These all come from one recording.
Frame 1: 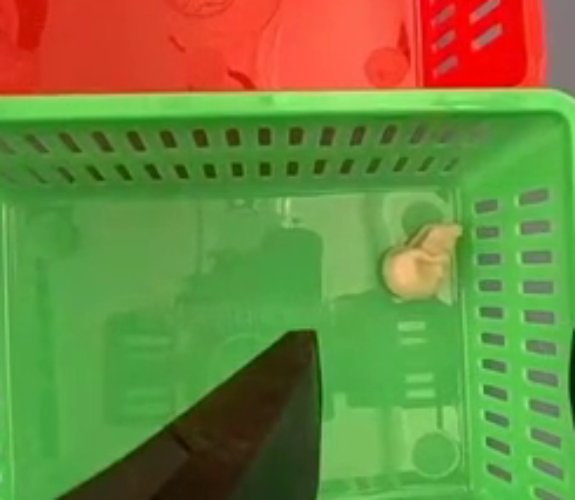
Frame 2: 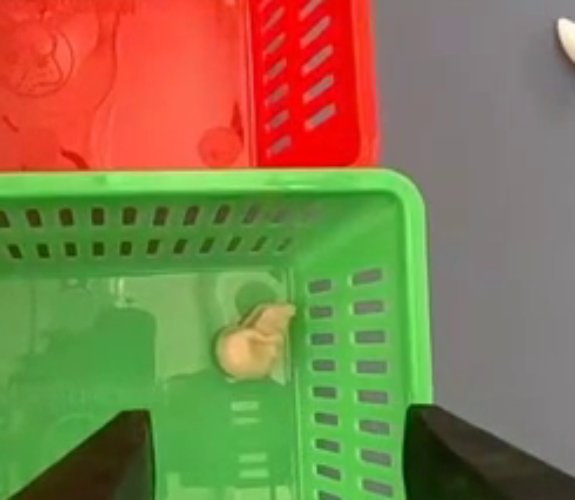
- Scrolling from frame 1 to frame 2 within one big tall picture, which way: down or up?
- Up
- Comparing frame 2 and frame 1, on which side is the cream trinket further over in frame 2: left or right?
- Left
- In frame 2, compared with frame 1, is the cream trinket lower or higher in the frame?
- Lower
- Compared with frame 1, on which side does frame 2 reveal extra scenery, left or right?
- Right
